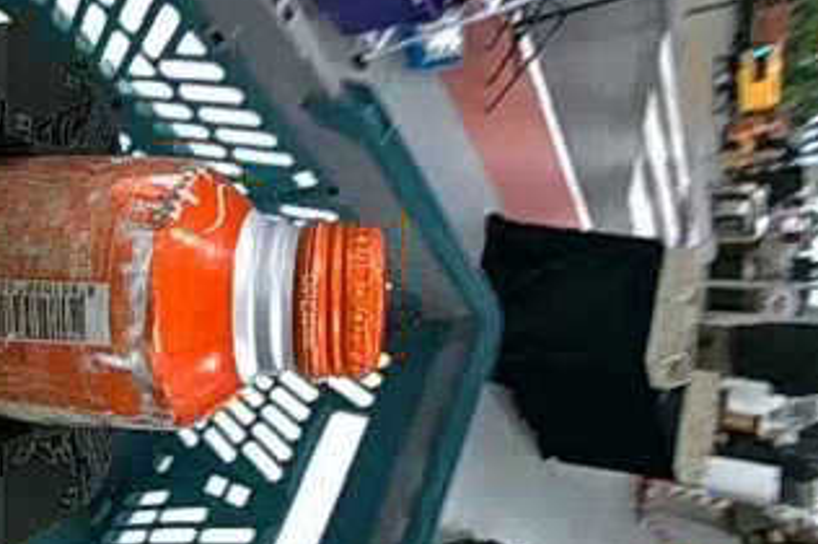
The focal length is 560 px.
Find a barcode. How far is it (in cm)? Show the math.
Position in the image: (22, 309)
Edges: (27, 281), (27, 340)
Span in the image = 340 - 281 = 59 px
Physical span: about 1.3 cm
Distance = focal length * physical span / span in the image = 560 * 1.3 / 59 = 12.3 cm
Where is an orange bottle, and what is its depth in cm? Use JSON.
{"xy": [89, 291], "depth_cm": 11.8}
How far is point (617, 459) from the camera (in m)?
2.43
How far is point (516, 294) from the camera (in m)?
2.22
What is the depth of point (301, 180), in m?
0.30
